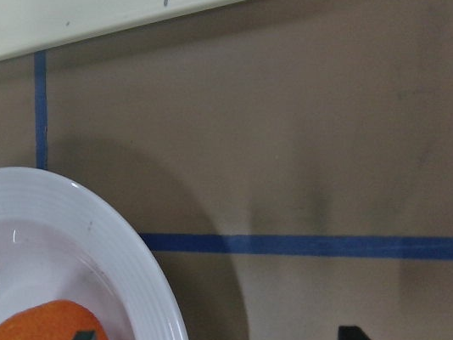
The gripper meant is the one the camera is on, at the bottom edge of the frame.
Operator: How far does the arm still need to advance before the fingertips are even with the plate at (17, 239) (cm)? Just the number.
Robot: 8
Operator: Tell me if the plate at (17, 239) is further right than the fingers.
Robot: No.
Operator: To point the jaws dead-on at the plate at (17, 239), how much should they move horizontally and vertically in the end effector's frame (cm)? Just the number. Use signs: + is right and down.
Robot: (-11, -2)
